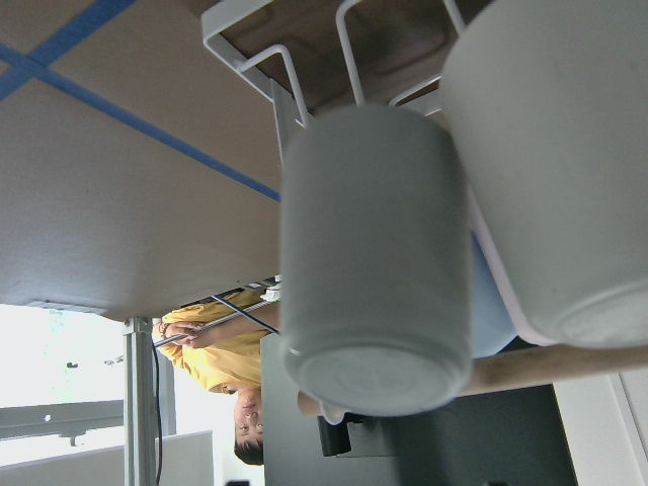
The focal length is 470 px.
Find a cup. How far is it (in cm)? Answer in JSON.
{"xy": [377, 313], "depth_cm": 12.7}
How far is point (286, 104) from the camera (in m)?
0.261
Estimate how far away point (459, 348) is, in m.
0.134
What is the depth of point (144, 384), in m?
0.663
